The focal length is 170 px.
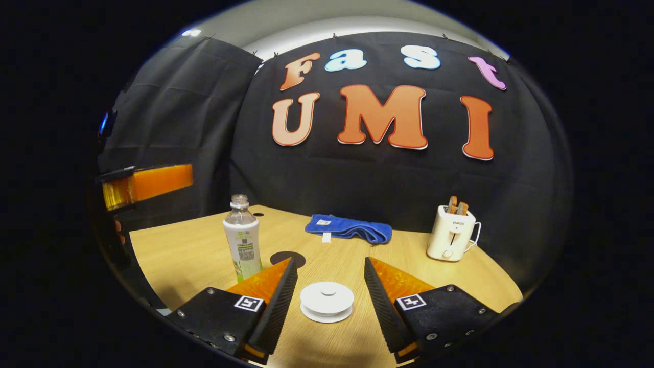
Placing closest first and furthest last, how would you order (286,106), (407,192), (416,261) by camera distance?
(416,261), (407,192), (286,106)

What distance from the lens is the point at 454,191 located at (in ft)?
1.567

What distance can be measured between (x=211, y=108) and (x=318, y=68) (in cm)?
71.5

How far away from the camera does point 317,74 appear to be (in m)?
0.700

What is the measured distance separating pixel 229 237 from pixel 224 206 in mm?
901

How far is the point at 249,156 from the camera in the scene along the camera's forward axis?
91.9 centimetres

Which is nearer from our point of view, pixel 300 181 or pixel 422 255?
pixel 422 255

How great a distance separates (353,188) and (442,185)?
36.5 centimetres

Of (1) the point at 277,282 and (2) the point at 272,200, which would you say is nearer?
(1) the point at 277,282

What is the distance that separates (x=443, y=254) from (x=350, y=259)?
27.3 cm

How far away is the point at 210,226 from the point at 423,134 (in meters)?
0.934

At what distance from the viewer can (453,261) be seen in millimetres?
332

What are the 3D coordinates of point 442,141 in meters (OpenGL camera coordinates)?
(0.418, 0.194, -0.467)

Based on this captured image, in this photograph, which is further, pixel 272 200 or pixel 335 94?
pixel 272 200

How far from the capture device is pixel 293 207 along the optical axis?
0.820 metres

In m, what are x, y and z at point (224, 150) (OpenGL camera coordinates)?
(-0.678, 0.278, -0.884)

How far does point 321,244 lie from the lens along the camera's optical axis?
20.12 inches

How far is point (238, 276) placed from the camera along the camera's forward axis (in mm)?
215

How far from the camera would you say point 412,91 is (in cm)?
48.2

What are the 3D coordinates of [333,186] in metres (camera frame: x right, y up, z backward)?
(0.022, 0.007, -0.715)

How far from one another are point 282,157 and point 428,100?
0.752m

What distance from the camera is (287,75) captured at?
80.0 cm

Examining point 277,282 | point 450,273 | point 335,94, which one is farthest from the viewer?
point 335,94
